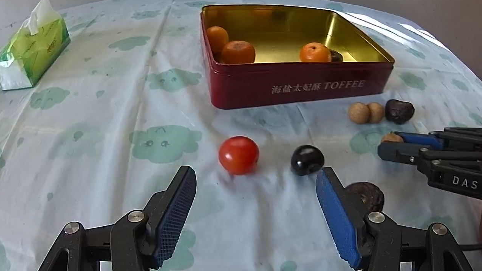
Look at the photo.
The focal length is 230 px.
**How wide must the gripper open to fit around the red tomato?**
about 0.030 m

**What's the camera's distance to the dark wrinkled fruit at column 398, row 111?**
about 0.234 m

